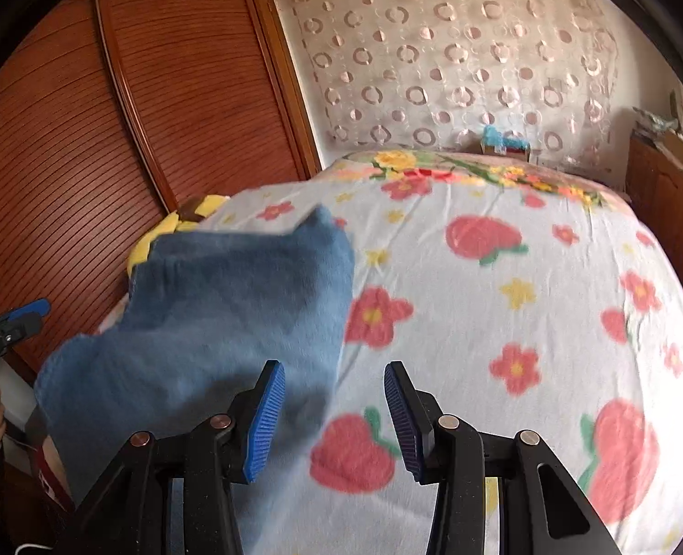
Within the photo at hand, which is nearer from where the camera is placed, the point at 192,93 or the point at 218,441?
the point at 218,441

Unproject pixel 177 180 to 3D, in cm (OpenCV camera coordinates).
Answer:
(-51.8, -32.5, 78.9)

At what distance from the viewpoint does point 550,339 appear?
19.4cm

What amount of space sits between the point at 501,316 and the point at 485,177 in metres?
1.09

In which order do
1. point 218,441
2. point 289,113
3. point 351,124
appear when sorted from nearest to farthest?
point 218,441, point 289,113, point 351,124

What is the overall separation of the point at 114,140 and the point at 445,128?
1.89m

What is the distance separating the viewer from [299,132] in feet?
4.14

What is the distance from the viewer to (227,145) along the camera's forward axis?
94.3 centimetres

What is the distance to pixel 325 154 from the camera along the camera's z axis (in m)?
2.31

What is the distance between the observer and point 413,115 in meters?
1.77

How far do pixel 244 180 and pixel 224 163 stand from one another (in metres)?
0.12

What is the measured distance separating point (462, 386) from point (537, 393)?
0.06 m

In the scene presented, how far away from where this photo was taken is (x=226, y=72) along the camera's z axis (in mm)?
843

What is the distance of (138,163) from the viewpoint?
0.65 meters

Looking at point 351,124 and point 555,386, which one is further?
point 351,124

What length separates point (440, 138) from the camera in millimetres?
1787

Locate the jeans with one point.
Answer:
[222, 315]

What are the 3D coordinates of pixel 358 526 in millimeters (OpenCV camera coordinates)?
(12, 147, 125)
